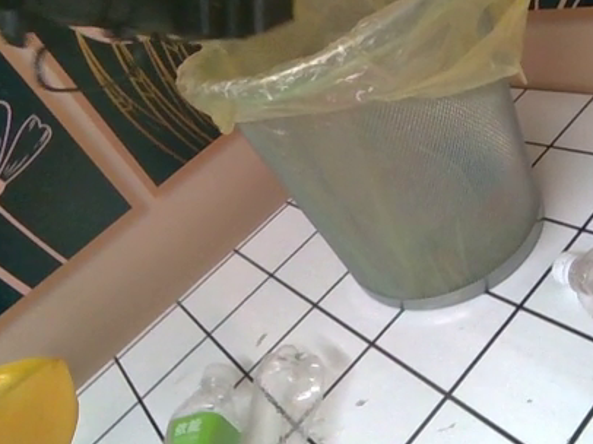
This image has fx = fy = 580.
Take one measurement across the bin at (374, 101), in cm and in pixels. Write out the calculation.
True size: about 23.3 cm
Edge pixels: (301, 205), (523, 24)
Apparent size = sqrt((523 - 301)^2 + (205 - 24)^2) = 286 px
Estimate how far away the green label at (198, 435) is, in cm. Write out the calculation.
True size: about 5.9 cm
Edge pixels: (168, 435), (238, 435)
Apparent size = 238 - 168 = 70 px
Depth = focal length * true size / apparent size = 580 * 5.9 / 70 = 48.9 cm
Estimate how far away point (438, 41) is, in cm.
38.9
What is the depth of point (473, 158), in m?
0.464
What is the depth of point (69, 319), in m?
0.753
